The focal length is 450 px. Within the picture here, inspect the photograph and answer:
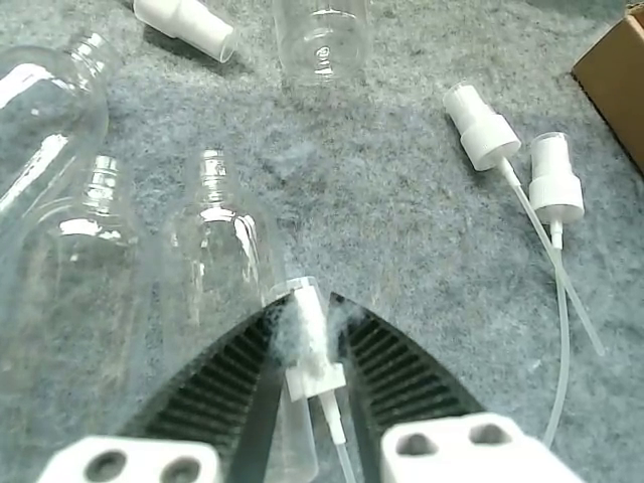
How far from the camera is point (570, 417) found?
0.190 m

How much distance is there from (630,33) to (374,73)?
13.4cm

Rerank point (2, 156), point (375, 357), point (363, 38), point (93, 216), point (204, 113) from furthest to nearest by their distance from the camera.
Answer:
point (363, 38)
point (204, 113)
point (2, 156)
point (93, 216)
point (375, 357)

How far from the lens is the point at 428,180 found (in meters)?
0.217

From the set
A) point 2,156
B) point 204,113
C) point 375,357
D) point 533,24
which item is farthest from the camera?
point 533,24

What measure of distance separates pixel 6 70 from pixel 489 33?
0.243 meters

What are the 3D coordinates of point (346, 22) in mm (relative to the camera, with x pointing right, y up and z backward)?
(13, 115, -241)

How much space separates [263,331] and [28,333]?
0.089m

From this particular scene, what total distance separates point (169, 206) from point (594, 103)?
0.246 meters

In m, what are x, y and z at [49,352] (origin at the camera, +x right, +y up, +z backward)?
(-0.091, -0.037, -0.152)

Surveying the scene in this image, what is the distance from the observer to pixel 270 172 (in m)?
0.197

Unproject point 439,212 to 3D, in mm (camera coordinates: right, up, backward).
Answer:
(55, 13, -212)

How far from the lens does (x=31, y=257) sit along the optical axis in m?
0.161

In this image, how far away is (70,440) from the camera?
0.145 metres

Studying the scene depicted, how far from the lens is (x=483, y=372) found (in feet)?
0.617

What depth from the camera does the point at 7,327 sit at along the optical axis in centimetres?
15.2

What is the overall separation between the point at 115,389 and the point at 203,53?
15.0 centimetres

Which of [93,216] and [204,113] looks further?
[204,113]

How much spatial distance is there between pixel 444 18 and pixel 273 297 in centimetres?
19.4

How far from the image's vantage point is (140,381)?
0.511 feet

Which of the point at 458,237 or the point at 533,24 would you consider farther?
the point at 533,24

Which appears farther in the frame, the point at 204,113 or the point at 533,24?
the point at 533,24

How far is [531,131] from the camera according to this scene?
246mm
